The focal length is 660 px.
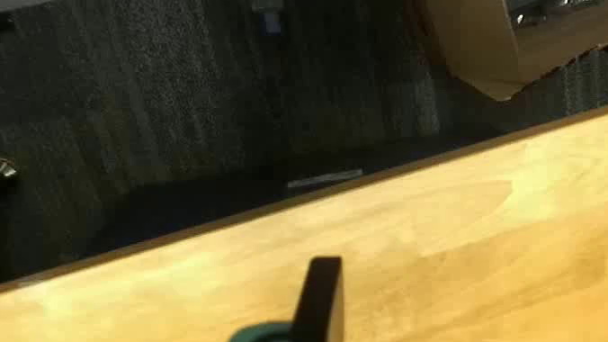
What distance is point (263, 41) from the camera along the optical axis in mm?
1195

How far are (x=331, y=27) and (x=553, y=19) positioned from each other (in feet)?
1.250

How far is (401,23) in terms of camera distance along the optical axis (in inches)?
46.95

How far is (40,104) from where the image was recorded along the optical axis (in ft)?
3.963

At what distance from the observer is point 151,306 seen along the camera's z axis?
0.513 m

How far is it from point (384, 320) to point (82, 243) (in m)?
0.886

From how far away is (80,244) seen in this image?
128.4 cm

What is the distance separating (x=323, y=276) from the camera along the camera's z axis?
0.141 m

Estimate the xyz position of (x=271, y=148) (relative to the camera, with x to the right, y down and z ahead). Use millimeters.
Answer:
(-57, -41, 1252)

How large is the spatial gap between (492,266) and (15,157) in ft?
3.153

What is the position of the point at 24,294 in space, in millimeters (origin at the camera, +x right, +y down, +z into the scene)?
(-198, 90, 504)

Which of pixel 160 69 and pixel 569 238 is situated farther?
pixel 160 69

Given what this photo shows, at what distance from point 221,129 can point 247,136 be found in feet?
0.154

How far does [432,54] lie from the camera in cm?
113.3

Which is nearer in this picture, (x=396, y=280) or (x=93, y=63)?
(x=396, y=280)

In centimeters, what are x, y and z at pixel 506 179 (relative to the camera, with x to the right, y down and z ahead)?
(15.7, 0.6, 49.8)

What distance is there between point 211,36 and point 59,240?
46.7 centimetres

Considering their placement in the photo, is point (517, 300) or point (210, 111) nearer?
point (517, 300)

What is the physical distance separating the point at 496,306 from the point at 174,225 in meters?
0.674

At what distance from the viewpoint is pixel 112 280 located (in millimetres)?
504

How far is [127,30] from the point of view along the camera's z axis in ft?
3.869
